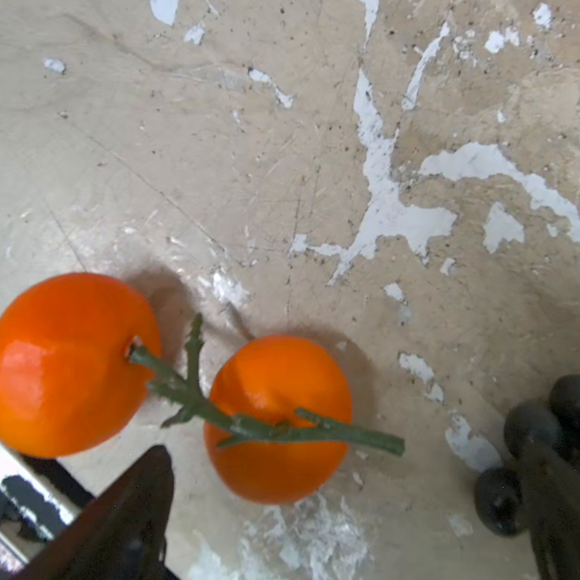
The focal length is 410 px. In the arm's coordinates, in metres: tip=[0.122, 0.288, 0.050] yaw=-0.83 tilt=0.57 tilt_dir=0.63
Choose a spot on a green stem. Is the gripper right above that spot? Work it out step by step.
Green stem: at (242, 429)
Where the gripper would land: (335, 442)
Error right in the image: about -0.023 m
Error up in the image: about 0.007 m
Image right, in the arm's axes = (cos(yaw), sin(yaw)) = (cos(-0.83), sin(-0.83)) = (0.675, -0.738)
Image up, in the arm's axes = (-sin(yaw), cos(yaw)) = (0.738, 0.675)
Move = error right * image right + error up * image up = -0.023 * (0.675, -0.738) + 0.007 * (0.738, 0.675) = (-0.010, 0.022) m
New position = tip + move = (0.122, 0.288) + (-0.010, 0.022) = (0.112, 0.310) m
Length of the move = sqrt((-0.010)^2 + 0.022^2) = 0.024 m
Lined up (within 0.02 m)? 0.024 >= 0.02, so no
